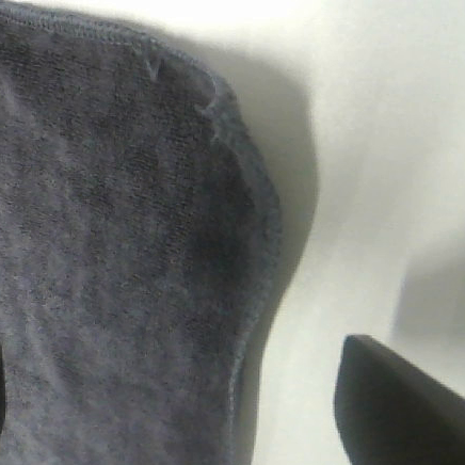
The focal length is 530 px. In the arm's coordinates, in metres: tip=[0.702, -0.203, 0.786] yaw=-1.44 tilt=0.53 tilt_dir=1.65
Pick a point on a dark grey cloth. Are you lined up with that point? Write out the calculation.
Dark grey cloth: pixel (50, 189)
Spot straight below the gripper: (235, 307)
Offset right in the image: about -0.073 m
Offset up in the image: about 0.023 m
Image right, in the arm's axes = (cos(yaw), sin(yaw)) = (cos(-1.44), sin(-1.44)) = (0.130, -0.991)
Image up, in the arm's axes = (-sin(yaw), cos(yaw)) = (0.991, 0.130)
Move = offset right * image right + offset up * image up = -0.073 * (0.130, -0.991) + 0.023 * (0.991, 0.130) = (0.013, 0.075) m
Goal = tip + move = (0.702, -0.203) + (0.013, 0.075) = (0.715, -0.128) m
Distance to move = sqrt(0.013^2 + 0.075^2) = 0.076 m
Lined up (within 0.02 m)? 0.076 >= 0.02, so no
